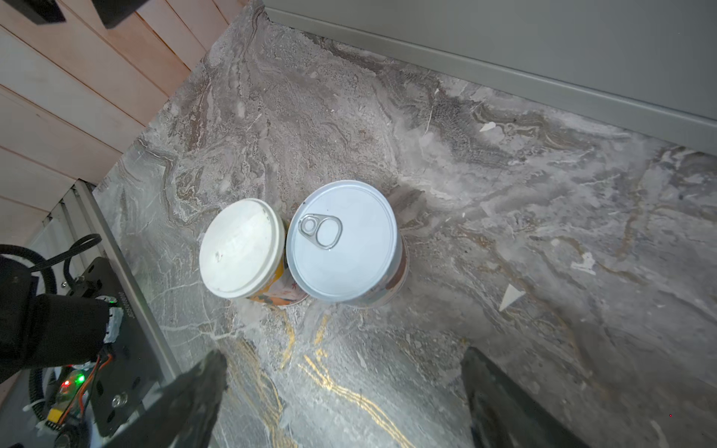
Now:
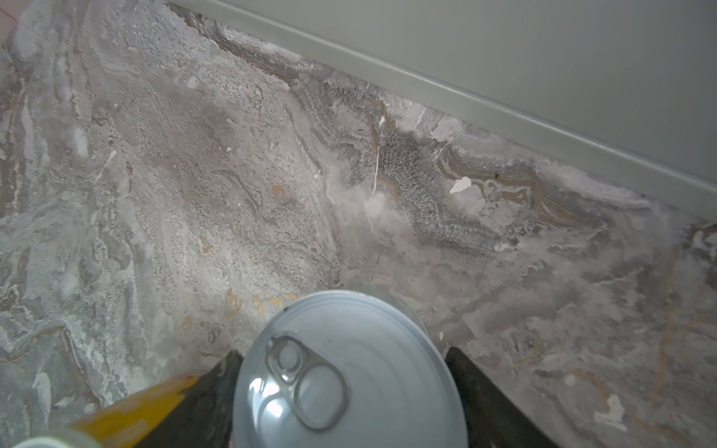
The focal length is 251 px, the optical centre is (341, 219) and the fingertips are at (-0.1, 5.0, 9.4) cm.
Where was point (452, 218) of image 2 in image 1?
[479, 146]
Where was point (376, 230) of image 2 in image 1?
[425, 153]
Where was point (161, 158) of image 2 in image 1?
[289, 116]
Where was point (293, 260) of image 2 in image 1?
[367, 171]
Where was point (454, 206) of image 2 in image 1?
[481, 139]
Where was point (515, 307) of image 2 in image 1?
[519, 198]
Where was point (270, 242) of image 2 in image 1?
[353, 161]
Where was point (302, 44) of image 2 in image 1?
[386, 46]
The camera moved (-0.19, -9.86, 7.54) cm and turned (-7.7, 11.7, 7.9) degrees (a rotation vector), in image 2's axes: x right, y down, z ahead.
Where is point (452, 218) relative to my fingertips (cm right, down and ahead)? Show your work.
Match in image 1: (479, 146)
Lens distortion: small
With the camera's turn undone = (479, 146) rotated by (7.7, -11.7, -7.9) degrees = (411, 101)
Disparity in y = 101 - 218 = -117 px
Pixels from centre = 101 - 219 = -118 px
Depth = (focal length × move down - pixels from centre × move ahead) / disparity = (251 × (-9.86) - (-118) × 7.54) / (-117) = (-2474.86 - (-889.72)) / (-117) = -1585.14 / (-117) = 13.5 cm
Right of the camera = (x - centre x) × depth / focal length = (452 - 341) × 13.5 / 251 = 6.0 cm
Down from the camera = (y - centre y) × depth / focal length = (218 - 219) × 13.5 / 251 = -0.1 cm
From the fingertips = (right, down, depth) - fingertips = (6.0, -0.1, 13.5) - (-0.1, 5.0, 9.4) = (6.1, -5.1, 4.1) cm
Between the fingers? no
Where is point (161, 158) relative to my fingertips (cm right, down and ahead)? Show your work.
Match in image 1: (289, 116)
Lens distortion: small, but non-square pixels can throw off triangulation
Depth ≈ 19.5 cm
Right of the camera ≈ -13.9 cm
Down from the camera ≈ -4.5 cm
From the fingertips = (right, down, depth) - fingertips = (-13.9, -4.5, 19.5) - (-0.1, 5.0, 9.4) = (-13.8, -9.5, 10.1) cm
Between the fingers? no
